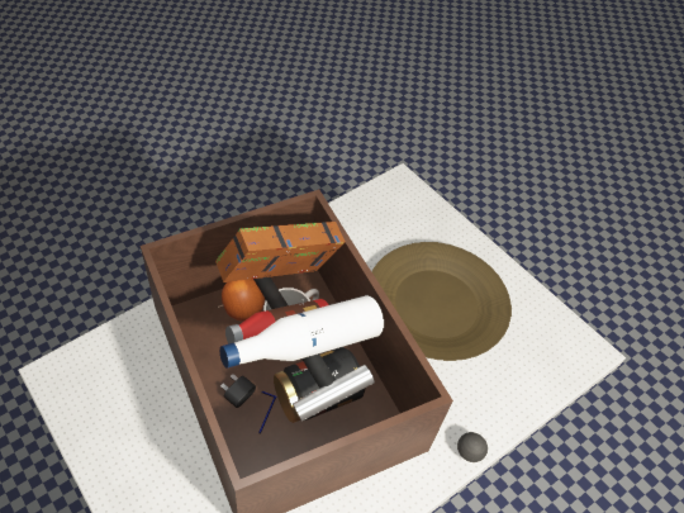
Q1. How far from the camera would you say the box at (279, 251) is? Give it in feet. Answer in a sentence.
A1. The box at (279, 251) sits about 3.2 feet away.

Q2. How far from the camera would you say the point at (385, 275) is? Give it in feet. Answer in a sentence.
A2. The point at (385, 275) sits about 4.0 feet away.

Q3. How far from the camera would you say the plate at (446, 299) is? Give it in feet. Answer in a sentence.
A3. The plate at (446, 299) sits about 3.9 feet away.

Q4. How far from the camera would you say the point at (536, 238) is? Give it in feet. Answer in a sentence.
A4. The point at (536, 238) sits about 7.0 feet away.

